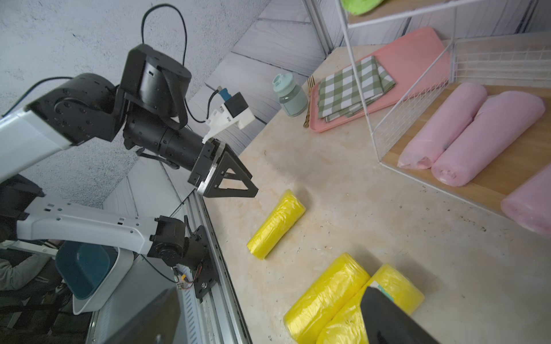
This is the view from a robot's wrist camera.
Q: If a grayscale depth render shows close things white and distant things black, which would be blacker, the fork at pixel [310, 79] or the yellow roll at pixel [289, 209]?
A: The fork.
Q: Would the lens need a shorter focus distance for the fork at pixel [310, 79] than for the yellow roll at pixel [289, 209]?
A: No.
